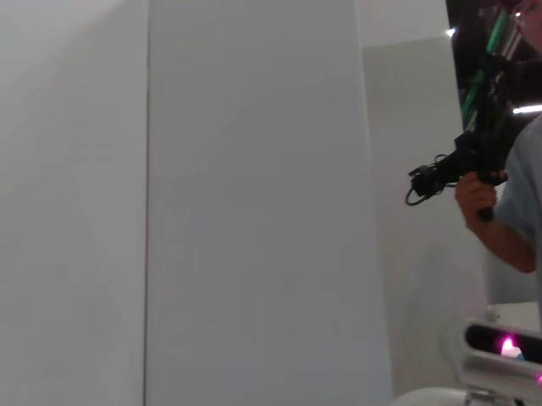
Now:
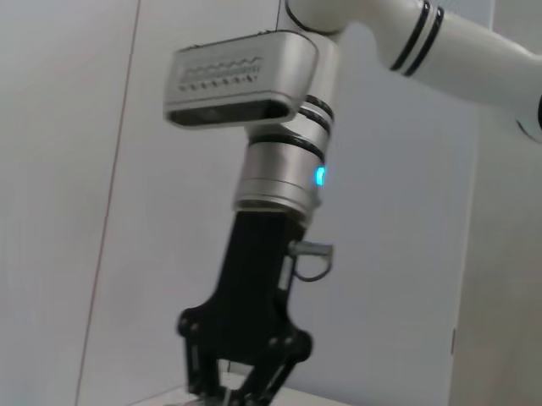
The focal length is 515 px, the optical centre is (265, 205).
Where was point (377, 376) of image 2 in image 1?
out of view
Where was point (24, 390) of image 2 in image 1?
out of view
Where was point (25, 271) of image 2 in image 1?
out of view
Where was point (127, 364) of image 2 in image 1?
out of view
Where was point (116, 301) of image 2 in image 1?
out of view
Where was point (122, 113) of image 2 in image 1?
out of view
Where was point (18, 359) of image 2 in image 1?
out of view
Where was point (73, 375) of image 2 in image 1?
out of view
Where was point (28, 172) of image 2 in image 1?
out of view
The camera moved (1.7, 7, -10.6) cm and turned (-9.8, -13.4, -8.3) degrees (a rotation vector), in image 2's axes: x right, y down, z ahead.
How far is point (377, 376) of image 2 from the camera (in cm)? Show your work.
Same point in image 1: out of view, so can't triangulate
Depth by eye ≈ 90.5 cm
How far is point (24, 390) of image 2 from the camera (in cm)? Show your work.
Same point in image 1: out of view, so can't triangulate
Depth by eye ≈ 53.9 cm
